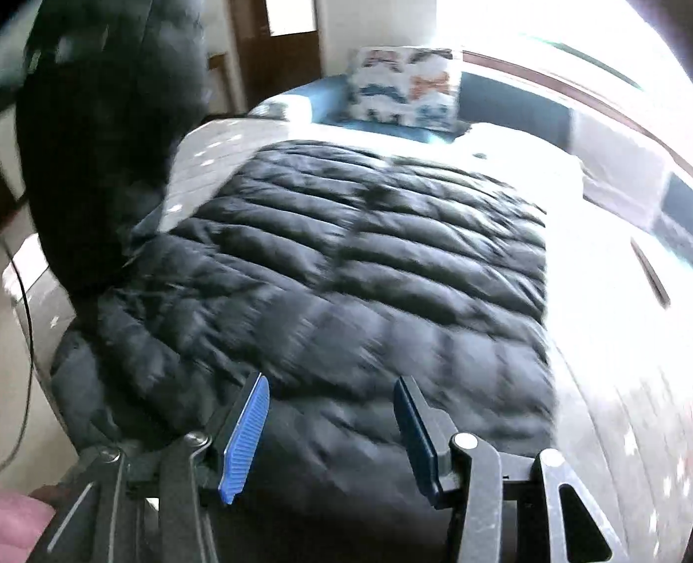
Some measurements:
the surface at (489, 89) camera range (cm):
124.9
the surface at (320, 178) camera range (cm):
38.2
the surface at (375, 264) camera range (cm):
27.4
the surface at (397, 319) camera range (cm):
22.5
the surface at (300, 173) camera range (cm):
38.9
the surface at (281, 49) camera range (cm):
186.3
